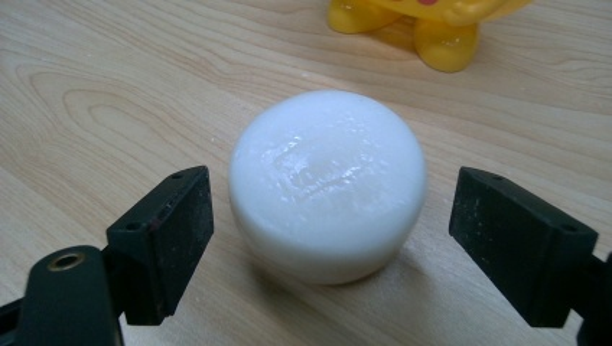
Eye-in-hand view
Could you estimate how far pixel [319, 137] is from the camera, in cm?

~10.2 centimetres

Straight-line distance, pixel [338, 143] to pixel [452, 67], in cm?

~10.2 centimetres

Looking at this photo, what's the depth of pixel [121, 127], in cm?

~15.6 centimetres

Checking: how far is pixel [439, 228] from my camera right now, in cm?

~12.3 centimetres

